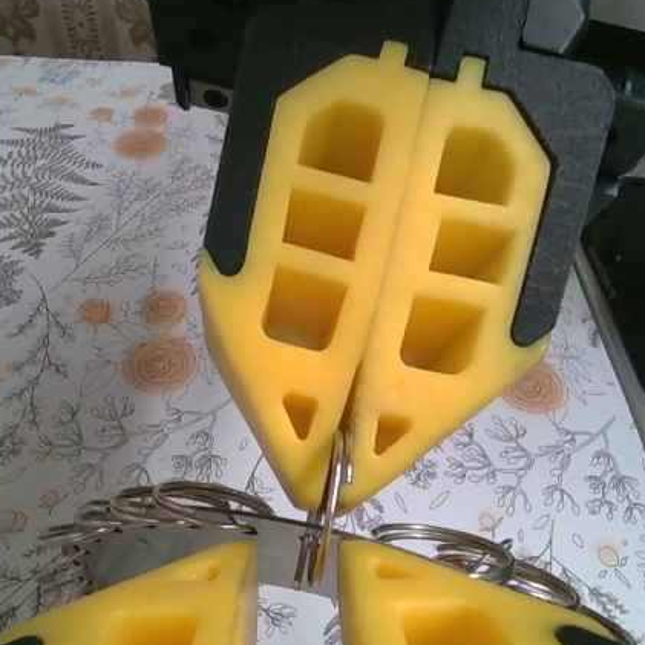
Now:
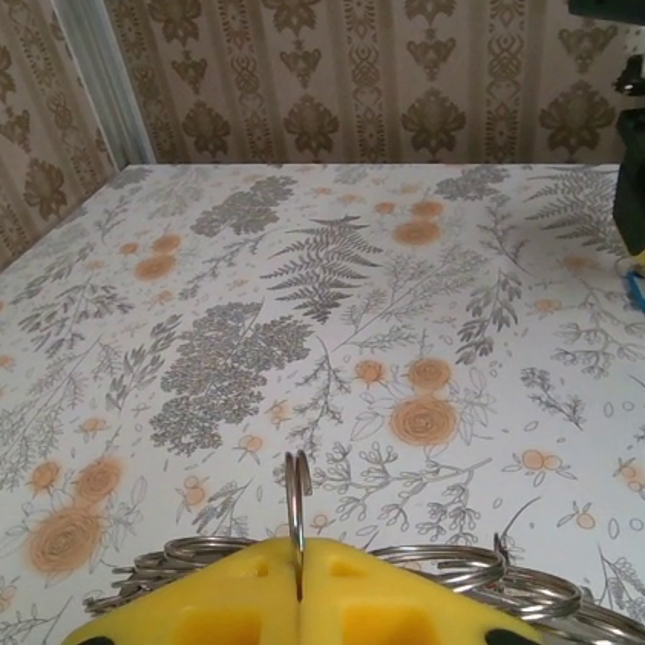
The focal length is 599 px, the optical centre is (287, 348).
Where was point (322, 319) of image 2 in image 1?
[35, 252]
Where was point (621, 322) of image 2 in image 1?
hidden
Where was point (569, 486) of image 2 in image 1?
hidden
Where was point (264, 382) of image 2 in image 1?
out of view
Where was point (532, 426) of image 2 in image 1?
hidden
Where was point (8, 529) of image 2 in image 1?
out of view
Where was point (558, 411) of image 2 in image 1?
hidden
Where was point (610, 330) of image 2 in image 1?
hidden
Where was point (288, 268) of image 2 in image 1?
out of view
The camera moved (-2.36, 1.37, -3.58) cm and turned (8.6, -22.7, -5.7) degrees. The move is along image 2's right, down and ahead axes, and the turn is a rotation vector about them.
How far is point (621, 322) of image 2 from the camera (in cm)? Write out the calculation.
Same point in image 1: hidden, so can't triangulate
Depth by eye ≈ 39.3 cm
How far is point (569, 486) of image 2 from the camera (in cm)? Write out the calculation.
Same point in image 1: hidden, so can't triangulate
Depth by eye ≈ 31.0 cm
